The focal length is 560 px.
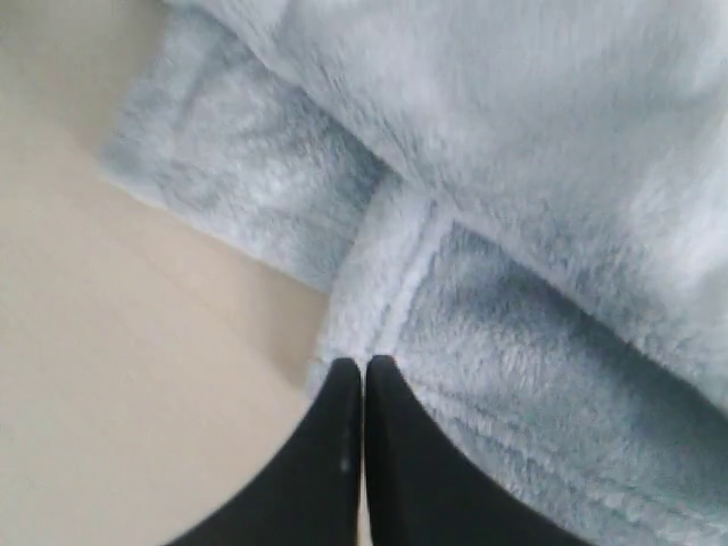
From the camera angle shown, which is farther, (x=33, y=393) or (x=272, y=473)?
(x=33, y=393)

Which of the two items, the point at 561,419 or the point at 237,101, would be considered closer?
the point at 561,419

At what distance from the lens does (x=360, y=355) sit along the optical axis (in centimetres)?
15.6

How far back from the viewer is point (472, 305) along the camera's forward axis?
153 millimetres

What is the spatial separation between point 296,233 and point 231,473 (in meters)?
0.075

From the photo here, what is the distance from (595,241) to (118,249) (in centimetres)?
14.1

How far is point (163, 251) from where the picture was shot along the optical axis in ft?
0.585

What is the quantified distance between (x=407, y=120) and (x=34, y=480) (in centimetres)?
16.2

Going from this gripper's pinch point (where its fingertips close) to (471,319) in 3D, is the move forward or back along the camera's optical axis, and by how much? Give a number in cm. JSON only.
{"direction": "forward", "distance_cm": 3.1}

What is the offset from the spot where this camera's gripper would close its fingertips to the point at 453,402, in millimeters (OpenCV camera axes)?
(25, 8, 28)

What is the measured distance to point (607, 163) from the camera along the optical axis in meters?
0.131

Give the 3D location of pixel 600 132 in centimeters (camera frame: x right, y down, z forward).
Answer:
(5.7, -2.8, 13.6)

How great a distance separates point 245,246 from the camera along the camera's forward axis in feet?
0.572

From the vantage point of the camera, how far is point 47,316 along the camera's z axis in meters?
0.183

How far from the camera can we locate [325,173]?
16.9 centimetres

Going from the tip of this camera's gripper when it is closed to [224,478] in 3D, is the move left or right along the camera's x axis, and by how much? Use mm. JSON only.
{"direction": "left", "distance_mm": 41}

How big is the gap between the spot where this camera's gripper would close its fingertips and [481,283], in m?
0.052

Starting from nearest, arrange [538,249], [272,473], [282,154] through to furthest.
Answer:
[272,473] → [538,249] → [282,154]

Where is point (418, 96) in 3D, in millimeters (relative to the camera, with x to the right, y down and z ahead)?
(14, -39, 144)

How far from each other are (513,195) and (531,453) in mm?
65

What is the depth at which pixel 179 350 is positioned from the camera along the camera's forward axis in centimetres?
17.6

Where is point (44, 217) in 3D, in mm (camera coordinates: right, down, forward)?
(-103, -10, 184)

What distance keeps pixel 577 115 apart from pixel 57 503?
0.629 ft

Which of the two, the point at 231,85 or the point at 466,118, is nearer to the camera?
the point at 466,118

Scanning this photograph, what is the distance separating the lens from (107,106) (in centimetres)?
18.4

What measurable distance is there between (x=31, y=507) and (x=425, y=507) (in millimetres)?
168

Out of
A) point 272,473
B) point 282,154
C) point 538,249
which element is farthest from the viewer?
point 282,154
